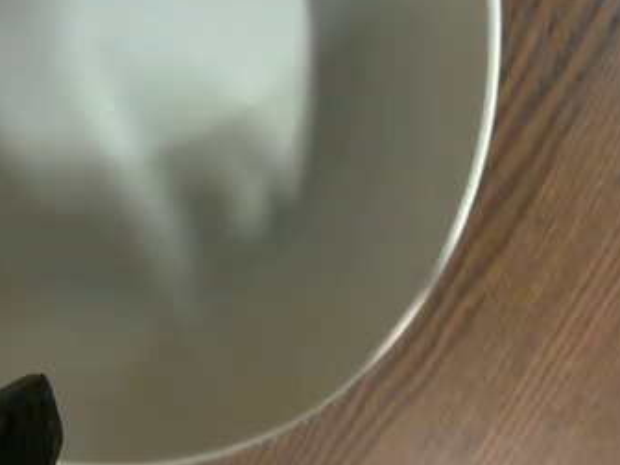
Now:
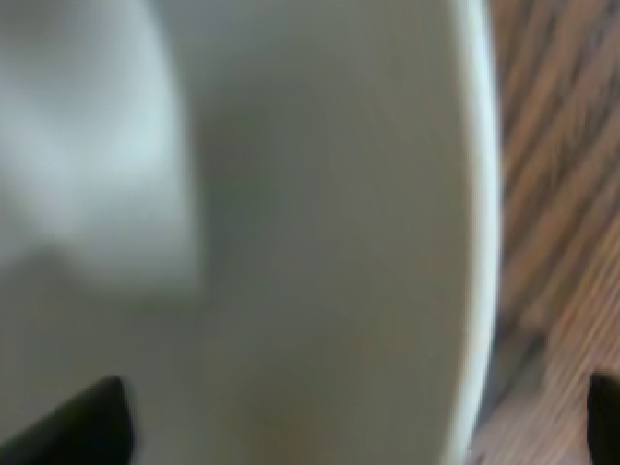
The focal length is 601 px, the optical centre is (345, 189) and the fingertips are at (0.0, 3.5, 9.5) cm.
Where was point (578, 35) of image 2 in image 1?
[552, 8]
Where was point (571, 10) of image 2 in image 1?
out of view
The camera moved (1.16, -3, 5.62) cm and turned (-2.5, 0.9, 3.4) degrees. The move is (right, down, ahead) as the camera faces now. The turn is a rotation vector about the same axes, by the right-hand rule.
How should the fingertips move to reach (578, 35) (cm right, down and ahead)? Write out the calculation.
Same point in image 1: (552, 8)
Lens distortion: small
With the camera's turn undone = (552, 8) rotated by (2.5, -0.9, -3.4) degrees = (532, -32)
Disparity in y = -32 - 35 = -67 px
Pixels from centre = -32 - 189 = -221 px
Depth = (focal length * move down - pixels from centre * move ahead) / disparity = (601 * (-3) - (-221) * 5.62) / (-67) = (-1803 - (-1242.02)) / (-67) = -560.98 / (-67) = 8.4 cm
Right of the camera = (x - centre x) * depth / focal length = (578 - 345) * 8.4 / 601 = 3.3 cm
Down from the camera = (y - centre y) * depth / focal length = (35 - 189) * 8.4 / 601 = -2.2 cm
From the fingertips = (right, down, depth) - fingertips = (3.3, -2.2, 8.4) - (0.0, 3.5, 9.5) = (3.3, -5.7, -1.1) cm
Between the fingers? no
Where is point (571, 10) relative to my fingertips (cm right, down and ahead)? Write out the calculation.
Same point in image 1: out of view, so can't triangulate
Depth by eye ≈ 8.0 cm
Right of the camera = (x - centre x) * depth / focal length = (571 - 345) * 8.0 / 601 = 3.0 cm
Down from the camera = (y - centre y) * depth / focal length = (10 - 189) * 8.0 / 601 = -2.4 cm
From the fingertips = (right, down, depth) - fingertips = (3.0, -2.4, 8.0) - (0.0, 3.5, 9.5) = (3.0, -5.9, -1.5) cm
Between the fingers? no
